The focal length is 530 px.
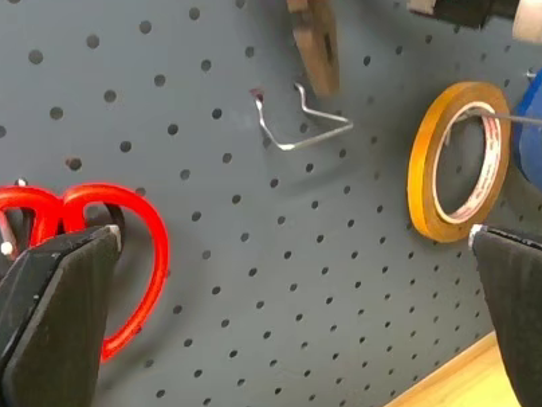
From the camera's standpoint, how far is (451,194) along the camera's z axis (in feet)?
1.16

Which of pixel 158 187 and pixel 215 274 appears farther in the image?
pixel 215 274

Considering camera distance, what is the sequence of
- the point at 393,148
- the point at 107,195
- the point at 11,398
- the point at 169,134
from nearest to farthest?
the point at 11,398 < the point at 107,195 < the point at 169,134 < the point at 393,148

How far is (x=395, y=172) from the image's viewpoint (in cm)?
32.0

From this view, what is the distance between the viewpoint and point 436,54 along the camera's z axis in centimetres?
30.3

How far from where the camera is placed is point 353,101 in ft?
0.93

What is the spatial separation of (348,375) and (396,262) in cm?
8.7

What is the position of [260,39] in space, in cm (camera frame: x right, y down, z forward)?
(-0.5, -7.5, 24.4)

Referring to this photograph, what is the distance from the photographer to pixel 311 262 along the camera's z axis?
31.1 centimetres

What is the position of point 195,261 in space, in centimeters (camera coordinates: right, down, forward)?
(-3.9, 3.0, 26.8)

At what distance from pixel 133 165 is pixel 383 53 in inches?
5.67

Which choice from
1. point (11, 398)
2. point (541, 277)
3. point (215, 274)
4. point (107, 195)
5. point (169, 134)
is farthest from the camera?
point (215, 274)

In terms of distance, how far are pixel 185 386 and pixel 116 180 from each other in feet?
0.43

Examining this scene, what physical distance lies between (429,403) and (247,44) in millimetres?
307

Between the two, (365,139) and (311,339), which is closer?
(365,139)

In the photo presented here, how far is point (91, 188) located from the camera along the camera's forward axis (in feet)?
0.64

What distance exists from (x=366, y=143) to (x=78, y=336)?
239 millimetres

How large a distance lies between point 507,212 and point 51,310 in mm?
389

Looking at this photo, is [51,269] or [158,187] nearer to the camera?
[51,269]

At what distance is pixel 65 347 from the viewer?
77 millimetres

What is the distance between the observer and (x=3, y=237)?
0.664ft

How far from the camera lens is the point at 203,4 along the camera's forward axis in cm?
22.5

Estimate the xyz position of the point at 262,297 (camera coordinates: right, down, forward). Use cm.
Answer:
(-0.5, 5.3, 30.1)
